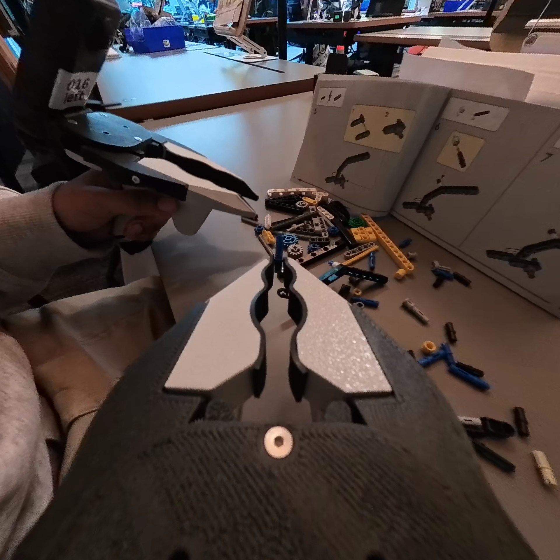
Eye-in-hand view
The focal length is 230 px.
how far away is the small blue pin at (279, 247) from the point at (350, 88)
9.8 inches

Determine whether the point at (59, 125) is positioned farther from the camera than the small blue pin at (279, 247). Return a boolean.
true

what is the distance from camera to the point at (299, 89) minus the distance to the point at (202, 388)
27.5 inches

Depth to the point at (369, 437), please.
2.0 inches

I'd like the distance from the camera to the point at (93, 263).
50.9 inches

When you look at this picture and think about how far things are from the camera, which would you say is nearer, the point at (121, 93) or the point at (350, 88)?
the point at (350, 88)

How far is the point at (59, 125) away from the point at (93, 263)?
55.8 inches

